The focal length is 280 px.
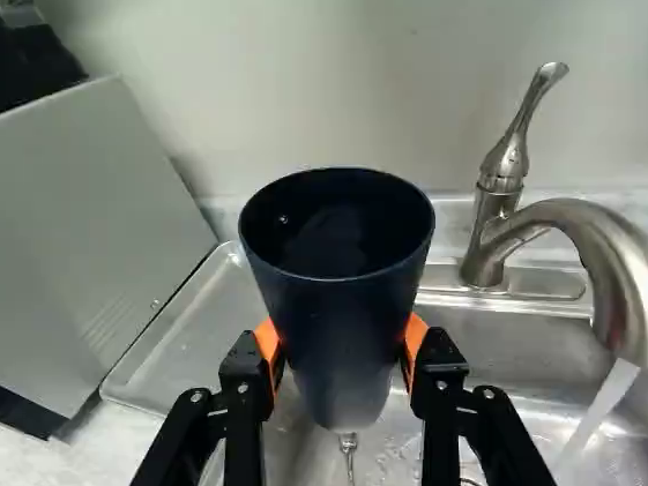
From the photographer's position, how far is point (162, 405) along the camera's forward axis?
35.3 centimetres

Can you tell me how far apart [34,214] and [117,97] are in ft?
0.604

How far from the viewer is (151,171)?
44.5cm

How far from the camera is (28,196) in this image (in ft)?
1.022

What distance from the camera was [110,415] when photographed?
36.5 cm

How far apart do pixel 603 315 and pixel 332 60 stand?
39.2 cm

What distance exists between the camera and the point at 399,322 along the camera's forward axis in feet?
0.340

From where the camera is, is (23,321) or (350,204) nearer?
(350,204)

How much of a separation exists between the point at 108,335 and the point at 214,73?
403mm

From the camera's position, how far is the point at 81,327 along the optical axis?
1.175 feet

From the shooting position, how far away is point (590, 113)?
32.5 cm

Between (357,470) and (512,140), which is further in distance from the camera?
(357,470)

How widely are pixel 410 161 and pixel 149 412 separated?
0.501 meters

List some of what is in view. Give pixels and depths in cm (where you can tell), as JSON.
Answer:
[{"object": "dark blue cup", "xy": [341, 314]}, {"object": "metal tray", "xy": [173, 338], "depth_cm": 45.7}, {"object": "faucet", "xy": [606, 258], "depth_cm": 15.3}]

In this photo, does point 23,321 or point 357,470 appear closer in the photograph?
point 23,321

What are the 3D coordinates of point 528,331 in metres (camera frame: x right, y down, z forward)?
(0.288, 0.125, 0.359)

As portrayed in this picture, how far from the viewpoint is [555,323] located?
1.115ft

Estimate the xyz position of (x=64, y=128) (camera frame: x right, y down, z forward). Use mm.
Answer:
(-298, -130, 338)
